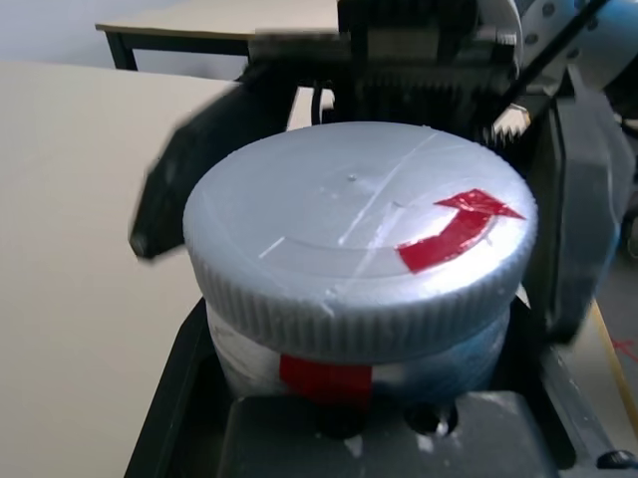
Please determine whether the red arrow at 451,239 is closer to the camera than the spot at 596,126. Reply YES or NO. YES
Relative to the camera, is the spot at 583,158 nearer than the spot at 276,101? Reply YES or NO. YES
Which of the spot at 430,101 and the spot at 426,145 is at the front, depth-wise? the spot at 426,145
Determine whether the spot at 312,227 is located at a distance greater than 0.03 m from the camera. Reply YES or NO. YES
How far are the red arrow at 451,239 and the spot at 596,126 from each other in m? 0.069 m
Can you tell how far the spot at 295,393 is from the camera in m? 0.065 m
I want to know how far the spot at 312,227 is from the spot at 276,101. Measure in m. 0.091 m
